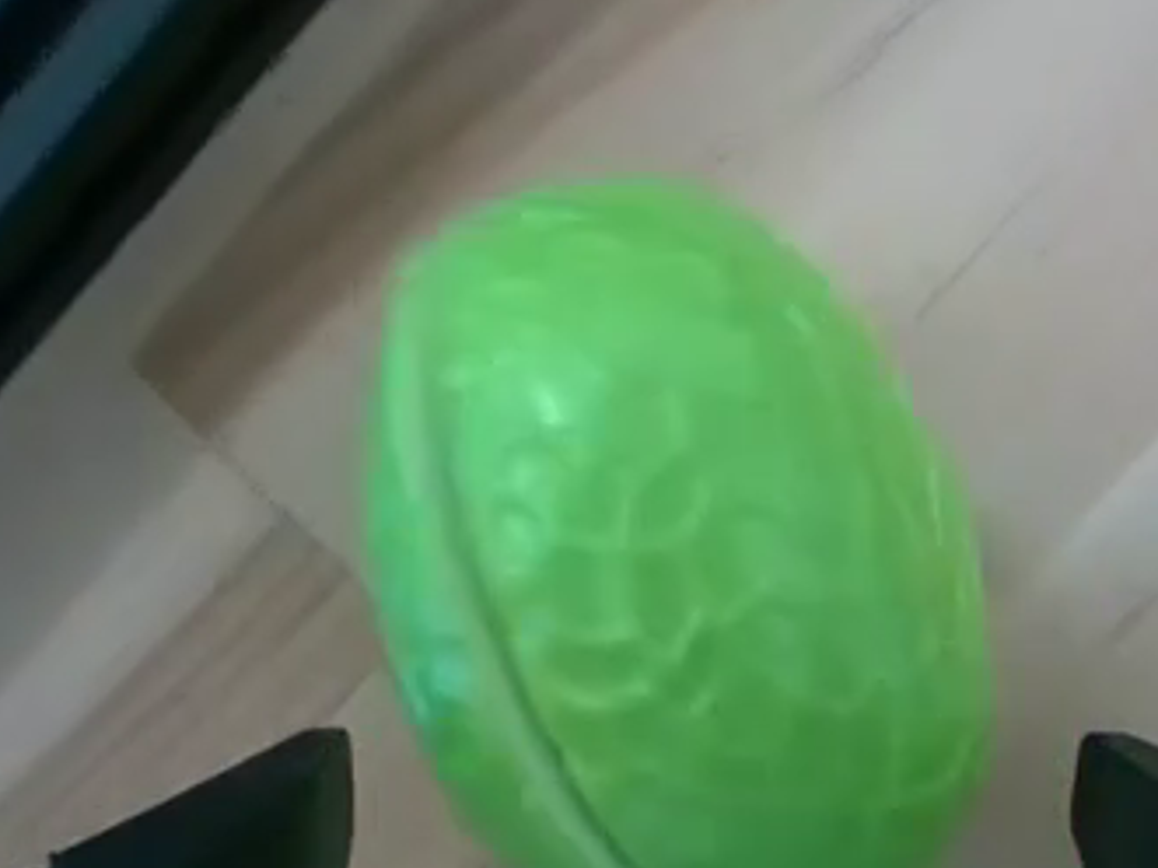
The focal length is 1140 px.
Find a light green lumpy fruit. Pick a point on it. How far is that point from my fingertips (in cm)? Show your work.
Where the fingertips would meet: pixel (720, 780), depth ~ 11.0 cm
Light green lumpy fruit: pixel (669, 551), depth ~ 8.6 cm
Forward = object depth - fingertip depth = 8.6 - 11.0 = -2.4 cm
Right of the fingertips ~ -0.6 cm
Down from the fingertips ~ -2.1 cm
Total distance = sqrt(forward**2 + right**2 + down**2) = sqrt((-2.4)**2 + (-0.6)**2 + (-2.1)**2) = 3.2 cm
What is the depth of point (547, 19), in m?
0.121
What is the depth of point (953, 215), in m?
0.119
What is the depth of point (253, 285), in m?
0.125
